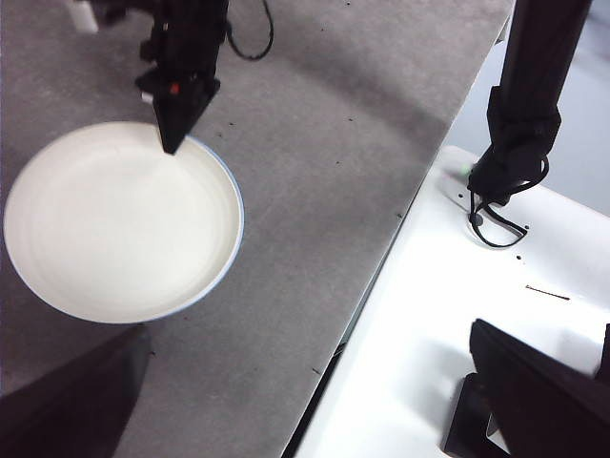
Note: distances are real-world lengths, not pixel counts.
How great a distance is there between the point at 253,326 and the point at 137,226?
0.15 metres

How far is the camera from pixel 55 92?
548mm

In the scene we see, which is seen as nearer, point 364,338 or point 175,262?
point 175,262

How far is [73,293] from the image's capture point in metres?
0.35

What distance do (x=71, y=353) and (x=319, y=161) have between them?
1.143ft

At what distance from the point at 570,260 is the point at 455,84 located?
32.2cm

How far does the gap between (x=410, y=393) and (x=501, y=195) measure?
269mm

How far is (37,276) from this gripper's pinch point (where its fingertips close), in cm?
30.3

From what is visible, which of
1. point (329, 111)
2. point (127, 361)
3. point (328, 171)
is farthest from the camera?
point (329, 111)

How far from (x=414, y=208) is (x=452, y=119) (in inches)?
7.34

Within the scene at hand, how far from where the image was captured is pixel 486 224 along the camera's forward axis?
21.78 inches

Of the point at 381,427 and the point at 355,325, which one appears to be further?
the point at 355,325

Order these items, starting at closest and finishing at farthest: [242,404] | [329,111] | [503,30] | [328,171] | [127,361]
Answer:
[127,361]
[242,404]
[328,171]
[329,111]
[503,30]

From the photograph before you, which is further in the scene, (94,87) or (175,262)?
(94,87)

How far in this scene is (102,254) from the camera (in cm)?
36.6

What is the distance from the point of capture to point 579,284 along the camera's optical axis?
1.746ft

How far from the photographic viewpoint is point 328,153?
1.883ft

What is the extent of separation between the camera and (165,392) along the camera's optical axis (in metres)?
0.40

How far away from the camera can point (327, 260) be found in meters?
0.49

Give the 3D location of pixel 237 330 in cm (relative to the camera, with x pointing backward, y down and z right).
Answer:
(-43.8, 10.2, -7.5)

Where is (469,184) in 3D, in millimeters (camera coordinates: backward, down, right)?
(-579, -60, 210)

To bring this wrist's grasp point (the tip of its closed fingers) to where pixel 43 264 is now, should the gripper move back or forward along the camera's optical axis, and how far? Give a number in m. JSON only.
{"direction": "forward", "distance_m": 0.222}

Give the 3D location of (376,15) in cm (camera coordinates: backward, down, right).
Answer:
(-74.4, -36.6, 10.9)

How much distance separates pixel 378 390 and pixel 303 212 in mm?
216

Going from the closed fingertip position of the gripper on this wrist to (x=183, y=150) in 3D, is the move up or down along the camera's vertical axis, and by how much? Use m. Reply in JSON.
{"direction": "up", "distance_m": 0.105}

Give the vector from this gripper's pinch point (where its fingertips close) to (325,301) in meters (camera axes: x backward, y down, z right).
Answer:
(-0.347, 0.048, 0.014)

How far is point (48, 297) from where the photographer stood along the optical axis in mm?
329
